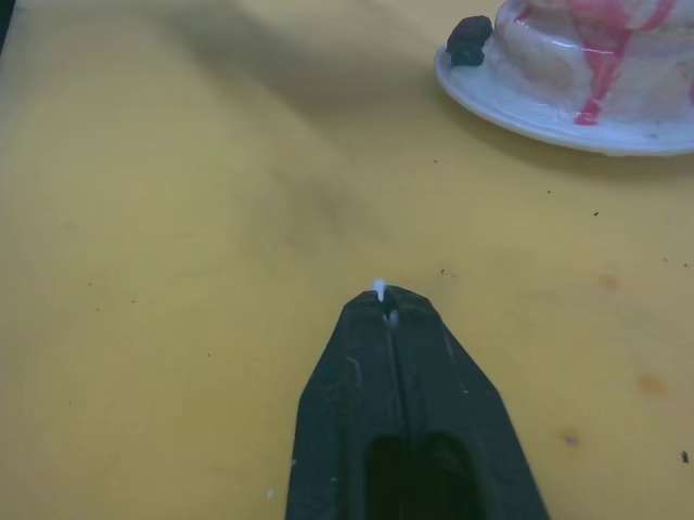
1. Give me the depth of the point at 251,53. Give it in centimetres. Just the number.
22.0
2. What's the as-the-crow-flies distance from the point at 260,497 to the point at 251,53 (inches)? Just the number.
8.3
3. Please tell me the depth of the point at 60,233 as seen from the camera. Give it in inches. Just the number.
4.9
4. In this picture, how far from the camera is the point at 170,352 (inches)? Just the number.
3.8
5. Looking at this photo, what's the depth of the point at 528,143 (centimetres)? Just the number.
16.2
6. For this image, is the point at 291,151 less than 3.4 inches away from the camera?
No.
